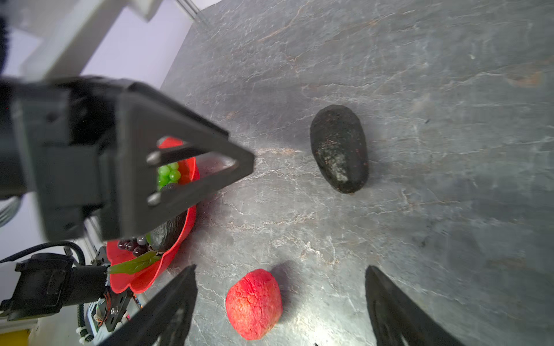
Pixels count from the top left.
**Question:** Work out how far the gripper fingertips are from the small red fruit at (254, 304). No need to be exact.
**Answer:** 11 cm

